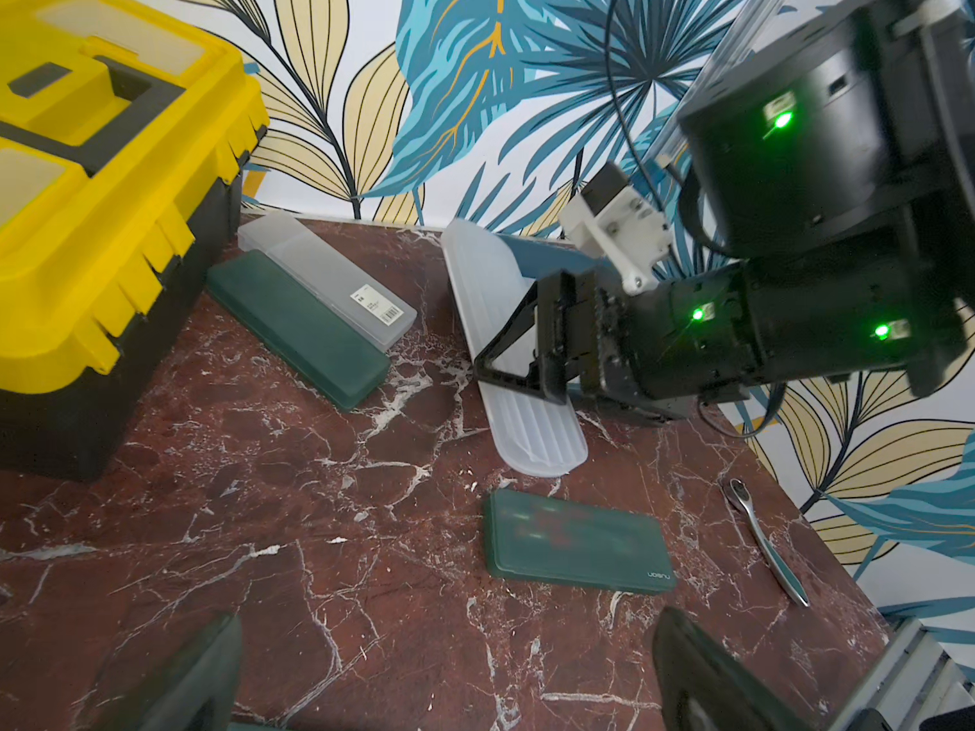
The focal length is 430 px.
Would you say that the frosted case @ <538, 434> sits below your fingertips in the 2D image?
No.

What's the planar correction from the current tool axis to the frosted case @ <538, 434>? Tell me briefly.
It's 3 inches right and 3 inches down.

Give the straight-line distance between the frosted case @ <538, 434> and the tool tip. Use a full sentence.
The gap between the jaw tips and the frosted case @ <538, 434> is about 8 inches.

